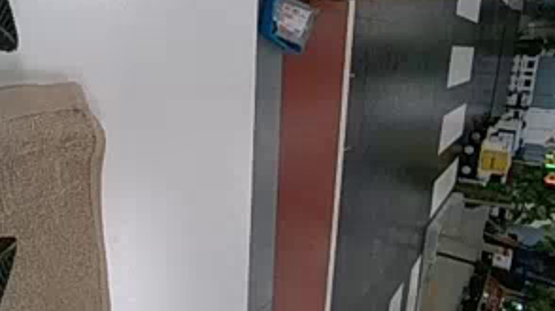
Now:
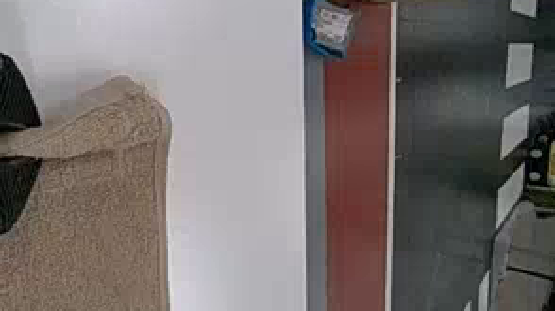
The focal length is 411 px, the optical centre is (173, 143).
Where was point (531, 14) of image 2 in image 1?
[474, 19]
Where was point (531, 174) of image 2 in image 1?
[463, 168]
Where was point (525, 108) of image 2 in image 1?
[463, 107]
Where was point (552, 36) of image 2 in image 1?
[490, 41]
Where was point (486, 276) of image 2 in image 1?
[417, 261]
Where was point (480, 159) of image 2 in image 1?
[420, 153]
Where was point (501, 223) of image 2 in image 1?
[434, 213]
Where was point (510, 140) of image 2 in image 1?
[448, 136]
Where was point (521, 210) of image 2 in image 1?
[453, 201]
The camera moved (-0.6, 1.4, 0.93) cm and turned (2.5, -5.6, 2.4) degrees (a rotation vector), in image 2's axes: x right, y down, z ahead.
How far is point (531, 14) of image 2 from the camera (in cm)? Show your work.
In image 1: (474, 19)
Lens distortion: small
With the camera's turn undone = (474, 19) rotated by (-2.5, 5.6, -2.4) degrees = (530, 15)
Shift in x = 530 - 531 = -1 px, too small to triangulate
Estimated depth ≈ 606.9 cm
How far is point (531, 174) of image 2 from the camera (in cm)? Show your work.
In image 1: (463, 168)
Lens distortion: small
With the camera's turn undone = (463, 168) rotated by (-2.5, 5.6, -2.4) degrees = (530, 175)
Shift in x = 530 - 531 = -1 px, too small to triangulate
Estimated depth ≈ 686.9 cm
